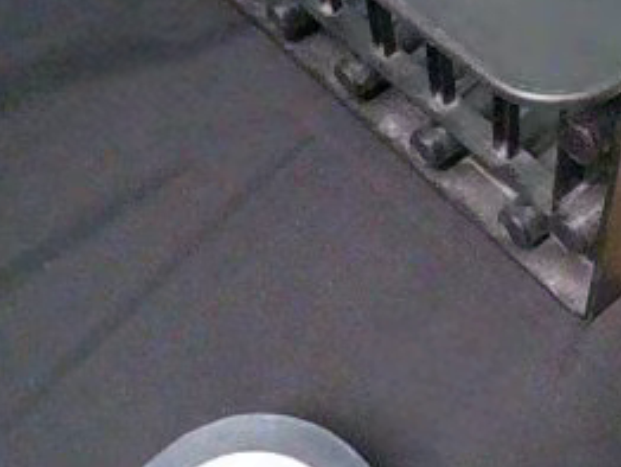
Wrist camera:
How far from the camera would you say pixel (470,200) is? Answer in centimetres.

About 22.7 centimetres

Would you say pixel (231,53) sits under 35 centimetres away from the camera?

Yes

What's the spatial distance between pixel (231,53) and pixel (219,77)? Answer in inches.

About 0.4 inches

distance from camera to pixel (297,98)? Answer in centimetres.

About 26.4 centimetres

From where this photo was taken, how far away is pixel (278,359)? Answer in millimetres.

About 220 millimetres

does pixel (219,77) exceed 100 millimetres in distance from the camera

Yes

